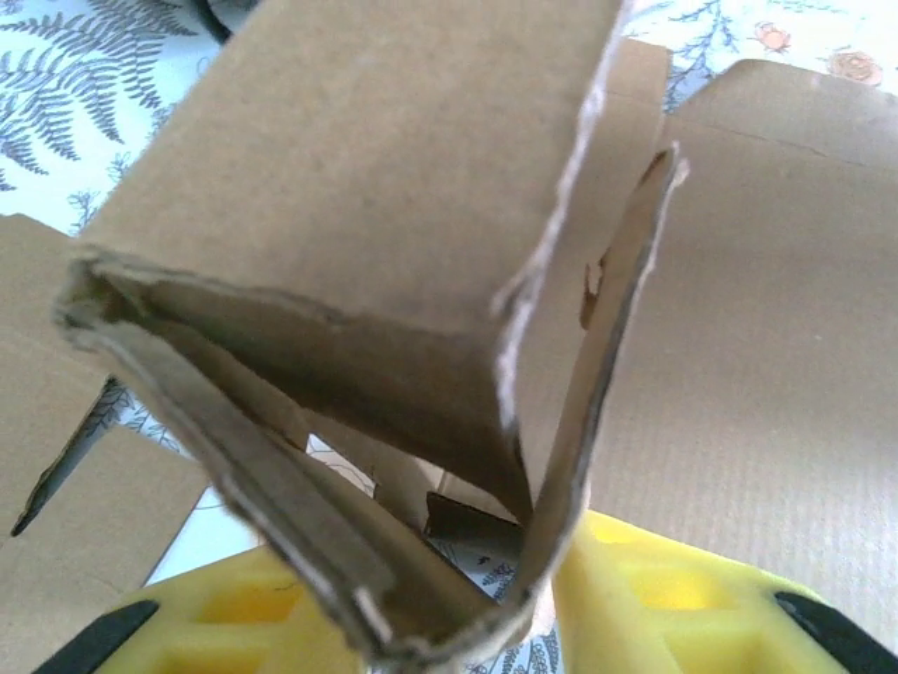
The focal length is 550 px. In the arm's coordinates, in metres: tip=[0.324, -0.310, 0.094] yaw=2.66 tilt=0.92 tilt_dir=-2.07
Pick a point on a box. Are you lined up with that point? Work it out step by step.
Box: at (89, 544)
Spot straight below the gripper: (458, 570)
Error right in the image ≈ -0.105 m
Error up in the image ≈ 0.007 m
Image right, in the arm's axes = (cos(yaw), sin(yaw)) = (cos(2.66), sin(2.66)) = (-0.886, 0.463)
Image up, in the arm's axes = (-sin(yaw), cos(yaw)) = (-0.463, -0.886)
Move = error right × image right + error up × image up = -0.105 × (-0.886, 0.463) + 0.007 × (-0.463, -0.886) = (0.090, -0.055) m
Target = tip + move = (0.324, -0.310) + (0.090, -0.055) = (0.414, -0.365) m
Distance to move = √(0.090² + (-0.055)²) = 0.105 m
Lined up (within 0.02 m)? 0.105 ≥ 0.02, so no
